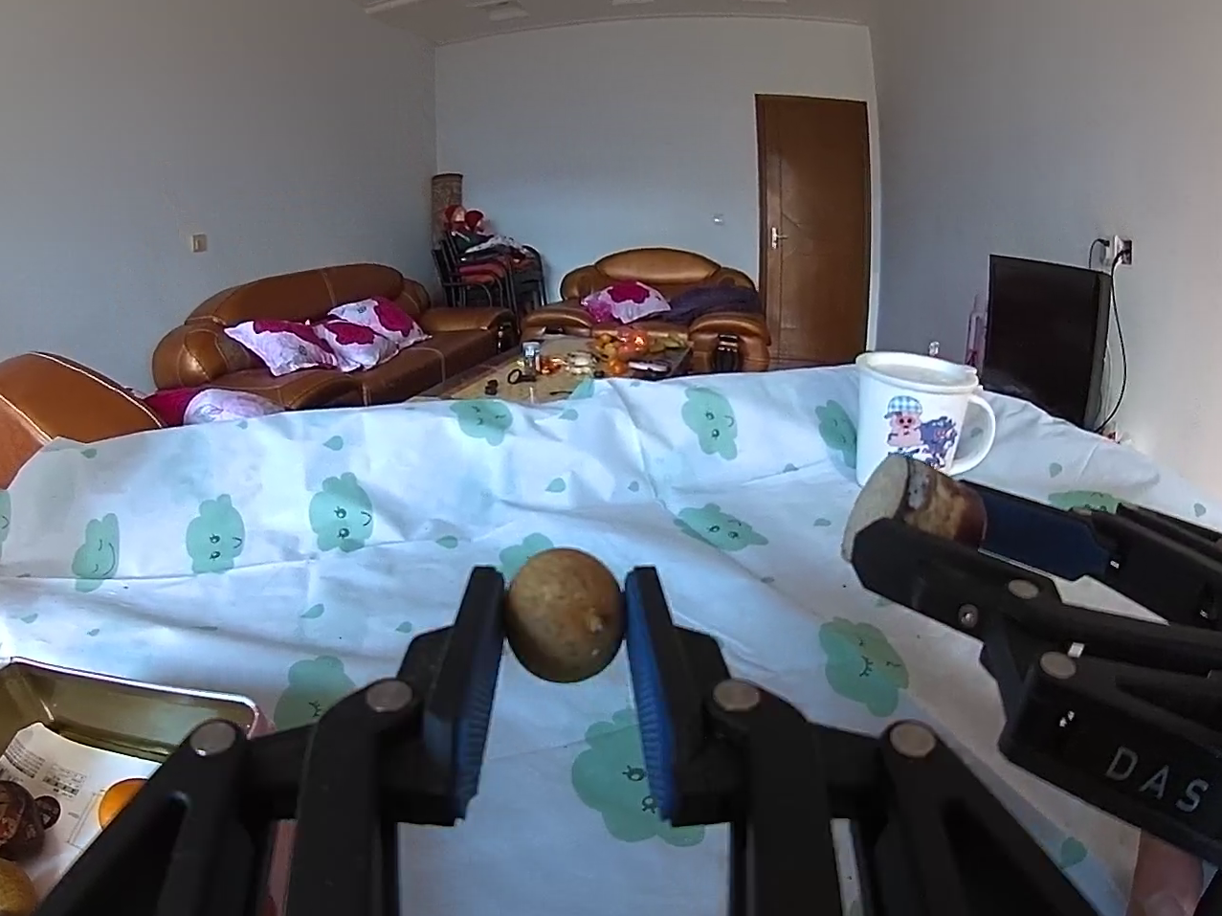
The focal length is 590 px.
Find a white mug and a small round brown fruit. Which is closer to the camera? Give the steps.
White mug: at (917, 402), depth ~ 35.0 cm
Small round brown fruit: at (561, 601), depth ~ 10.6 cm
Comparison: 10.6 < 35.0
Closer to the camera: small round brown fruit
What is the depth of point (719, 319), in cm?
339.9
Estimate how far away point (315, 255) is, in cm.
322.6
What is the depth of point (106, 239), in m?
1.855
